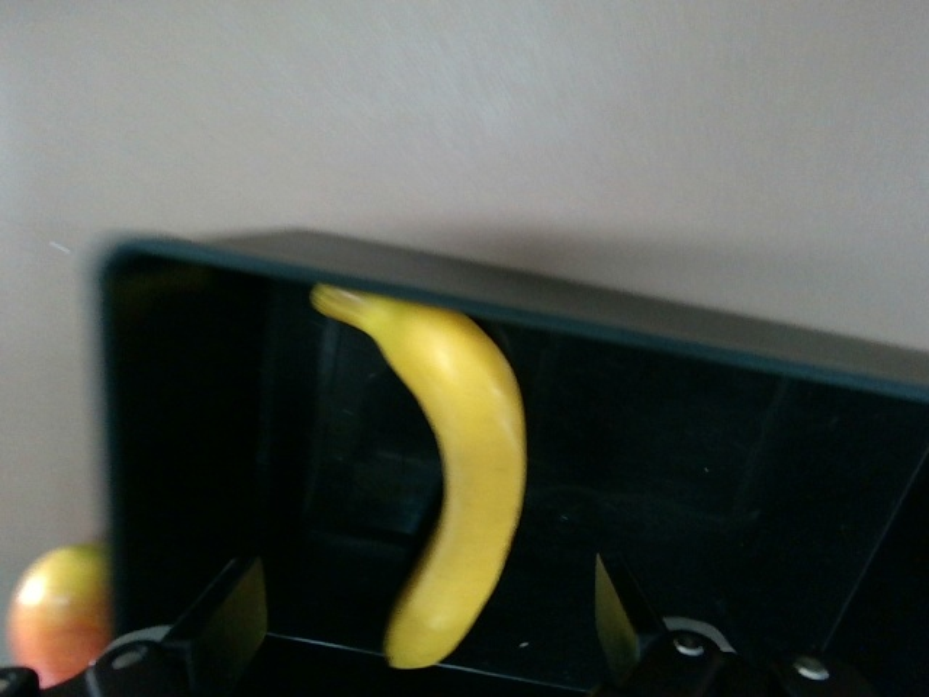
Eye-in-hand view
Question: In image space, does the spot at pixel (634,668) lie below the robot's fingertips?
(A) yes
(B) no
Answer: (A)

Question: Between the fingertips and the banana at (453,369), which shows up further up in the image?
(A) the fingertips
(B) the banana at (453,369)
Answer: (B)

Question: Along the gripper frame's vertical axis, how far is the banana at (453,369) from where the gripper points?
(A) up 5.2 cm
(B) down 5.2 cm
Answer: (A)

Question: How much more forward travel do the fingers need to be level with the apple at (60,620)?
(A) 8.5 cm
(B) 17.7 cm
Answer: (A)

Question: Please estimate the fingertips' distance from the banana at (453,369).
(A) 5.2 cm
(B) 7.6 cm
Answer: (B)

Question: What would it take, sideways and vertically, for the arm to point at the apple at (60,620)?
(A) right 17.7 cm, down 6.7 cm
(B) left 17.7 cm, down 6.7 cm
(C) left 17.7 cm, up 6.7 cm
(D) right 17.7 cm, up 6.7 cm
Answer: (B)

